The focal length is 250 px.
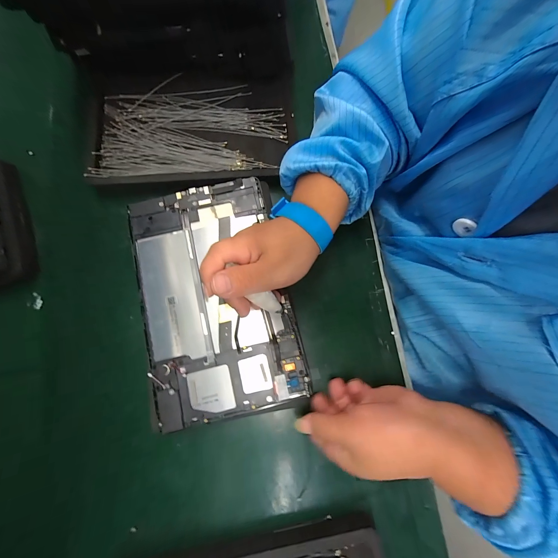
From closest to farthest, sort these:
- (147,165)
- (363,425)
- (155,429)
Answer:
1. (363,425)
2. (155,429)
3. (147,165)

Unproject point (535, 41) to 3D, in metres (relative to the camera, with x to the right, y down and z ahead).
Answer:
(0.126, -0.117, 0.124)

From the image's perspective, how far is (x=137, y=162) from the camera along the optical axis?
0.303m

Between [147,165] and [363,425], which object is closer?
[363,425]

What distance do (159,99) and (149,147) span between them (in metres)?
0.069

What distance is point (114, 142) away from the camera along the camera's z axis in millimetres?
307

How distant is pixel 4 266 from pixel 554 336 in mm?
475

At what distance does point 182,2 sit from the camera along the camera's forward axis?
228mm

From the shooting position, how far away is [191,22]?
0.249m

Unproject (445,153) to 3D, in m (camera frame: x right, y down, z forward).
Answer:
(0.123, -0.093, 0.187)

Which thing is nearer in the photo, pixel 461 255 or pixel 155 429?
pixel 461 255

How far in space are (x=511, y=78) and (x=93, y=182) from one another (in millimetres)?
369

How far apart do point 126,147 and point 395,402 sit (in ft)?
1.303

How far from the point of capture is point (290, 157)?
0.766ft

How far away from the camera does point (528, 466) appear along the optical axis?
16.9 centimetres

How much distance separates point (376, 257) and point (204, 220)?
0.203 m

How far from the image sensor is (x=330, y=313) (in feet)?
0.941

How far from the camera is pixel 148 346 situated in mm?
252

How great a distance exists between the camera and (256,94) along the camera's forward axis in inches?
12.73

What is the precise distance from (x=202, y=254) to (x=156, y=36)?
0.754ft

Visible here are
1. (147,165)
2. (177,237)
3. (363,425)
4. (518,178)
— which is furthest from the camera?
(147,165)

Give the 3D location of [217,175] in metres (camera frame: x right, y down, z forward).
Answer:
(-0.072, -0.121, 0.295)

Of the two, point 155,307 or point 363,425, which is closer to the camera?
point 363,425
